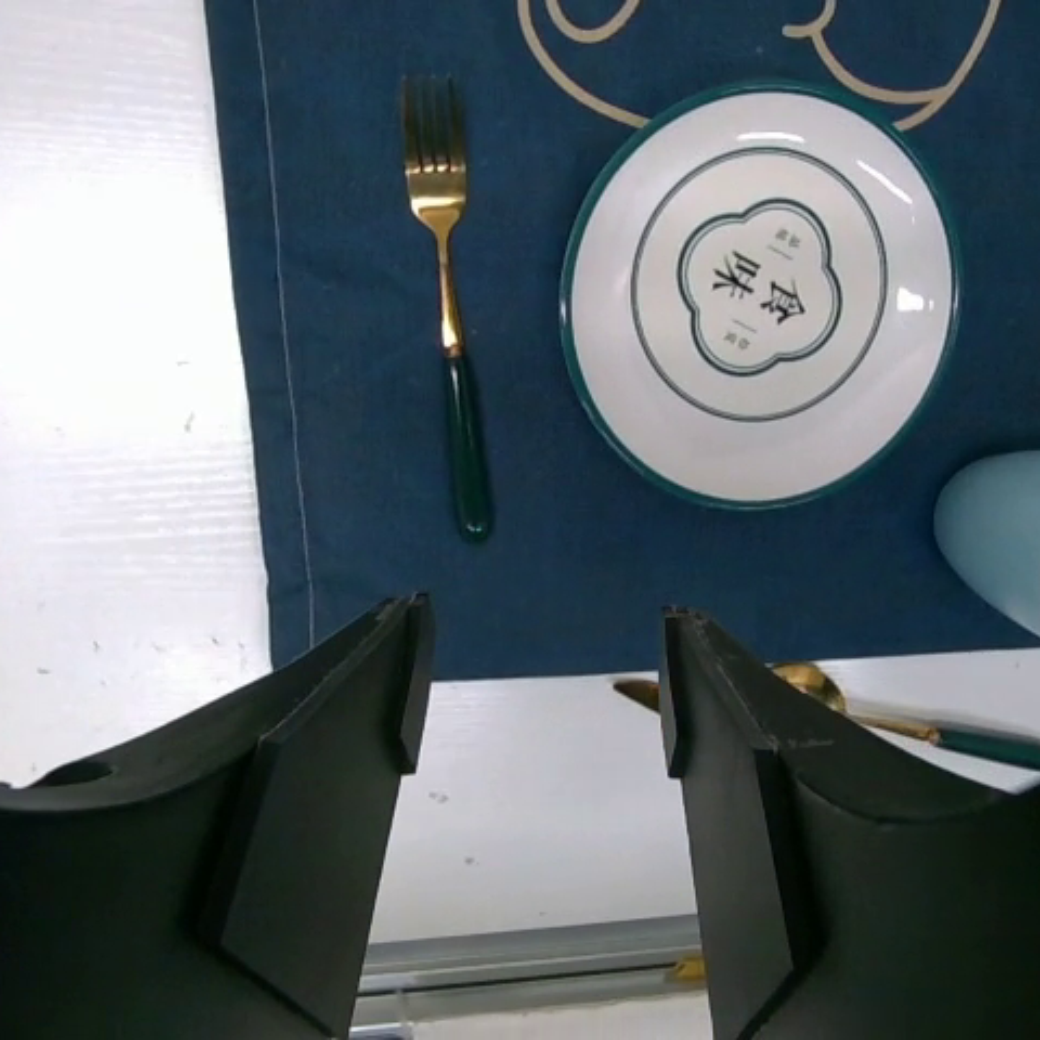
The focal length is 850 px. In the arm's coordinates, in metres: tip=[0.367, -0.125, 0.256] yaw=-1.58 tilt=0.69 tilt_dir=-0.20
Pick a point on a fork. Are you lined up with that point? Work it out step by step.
Fork: pixel (449, 326)
Where the gripper would land if it went straight down: (478, 458)
Offset right in the picture ≈ -0.012 m
Offset up in the picture ≈ 0.057 m
Picture right, in the arm's axes = (cos(yaw), sin(yaw)) = (cos(-1.58), sin(-1.58)) = (-0.009, -1.000)
Picture up, in the arm's axes = (-sin(yaw), cos(yaw)) = (1.000, -0.009)
Move = offset right × picture right + offset up × picture up = -0.012 × (-0.009, -1.000) + 0.057 × (1.000, -0.009) = (0.057, 0.011) m
Target = tip + move = (0.367, -0.125) + (0.057, 0.011) = (0.424, -0.114) m
Length of the move = √(0.057² + 0.011²) = 0.058 m
Lined up (within 0.02 m)? 0.058 ≥ 0.02, so no
